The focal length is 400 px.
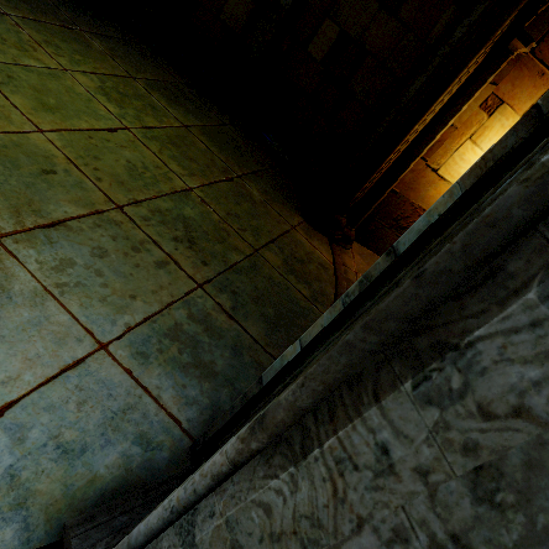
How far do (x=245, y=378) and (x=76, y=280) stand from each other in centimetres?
154

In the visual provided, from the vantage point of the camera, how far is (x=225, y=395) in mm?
3221

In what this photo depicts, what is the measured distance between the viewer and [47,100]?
4.45 m

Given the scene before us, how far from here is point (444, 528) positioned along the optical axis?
662 millimetres

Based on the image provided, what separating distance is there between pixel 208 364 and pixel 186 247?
4.34 ft

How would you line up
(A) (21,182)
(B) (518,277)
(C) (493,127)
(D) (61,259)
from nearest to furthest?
(B) (518,277) → (D) (61,259) → (A) (21,182) → (C) (493,127)

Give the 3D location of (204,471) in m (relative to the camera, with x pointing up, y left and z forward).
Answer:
(-0.54, 0.19, 1.15)

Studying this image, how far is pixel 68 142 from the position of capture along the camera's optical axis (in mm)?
4181

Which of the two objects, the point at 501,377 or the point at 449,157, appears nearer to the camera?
the point at 501,377

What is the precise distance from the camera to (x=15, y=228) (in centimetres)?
318

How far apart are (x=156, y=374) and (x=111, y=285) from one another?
84cm

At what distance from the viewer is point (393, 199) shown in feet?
20.5

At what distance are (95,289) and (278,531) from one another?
269 centimetres

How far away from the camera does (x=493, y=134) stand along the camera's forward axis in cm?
545

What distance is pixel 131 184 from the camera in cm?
430

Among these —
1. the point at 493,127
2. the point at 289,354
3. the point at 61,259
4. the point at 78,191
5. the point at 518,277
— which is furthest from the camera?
the point at 493,127

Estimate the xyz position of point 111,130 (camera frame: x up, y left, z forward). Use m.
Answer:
(1.72, 1.91, 4.77)

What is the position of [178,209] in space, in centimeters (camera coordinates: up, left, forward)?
(74, 105, 447)

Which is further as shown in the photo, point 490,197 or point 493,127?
point 493,127

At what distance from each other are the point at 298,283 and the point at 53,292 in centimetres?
261

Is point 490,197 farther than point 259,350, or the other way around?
point 259,350

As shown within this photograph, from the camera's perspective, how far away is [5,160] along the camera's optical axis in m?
3.57

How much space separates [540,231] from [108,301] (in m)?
3.13
